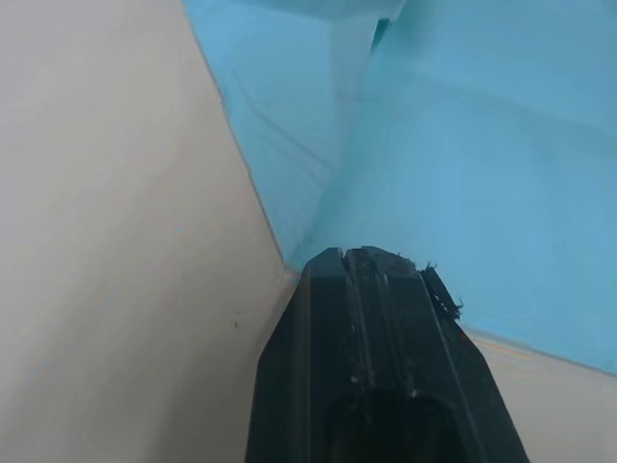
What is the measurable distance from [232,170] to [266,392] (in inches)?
2.51

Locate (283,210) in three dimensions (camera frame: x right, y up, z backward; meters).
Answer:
(-0.006, 0.005, -0.101)

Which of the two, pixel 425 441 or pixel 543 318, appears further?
pixel 543 318

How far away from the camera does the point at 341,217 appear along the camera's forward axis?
0.099 metres

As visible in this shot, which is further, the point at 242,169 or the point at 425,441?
the point at 242,169

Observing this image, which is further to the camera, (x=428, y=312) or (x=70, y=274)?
(x=70, y=274)

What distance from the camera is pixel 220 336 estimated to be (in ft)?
0.307

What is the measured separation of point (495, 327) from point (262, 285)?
0.051 m

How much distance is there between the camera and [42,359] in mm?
90

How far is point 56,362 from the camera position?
0.090m

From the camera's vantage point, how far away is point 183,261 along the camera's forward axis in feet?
0.331

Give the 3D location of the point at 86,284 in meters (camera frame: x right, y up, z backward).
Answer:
(-0.049, -0.012, -0.097)

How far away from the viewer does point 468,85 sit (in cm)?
12.3

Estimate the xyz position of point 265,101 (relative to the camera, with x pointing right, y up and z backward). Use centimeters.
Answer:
(-1.1, 3.4, -11.4)

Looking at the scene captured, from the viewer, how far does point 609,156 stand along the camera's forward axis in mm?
115

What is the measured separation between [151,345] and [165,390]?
1.0cm

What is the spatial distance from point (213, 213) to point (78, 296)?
0.034 m

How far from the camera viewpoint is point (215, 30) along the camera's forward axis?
124 millimetres

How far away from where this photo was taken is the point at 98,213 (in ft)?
0.342
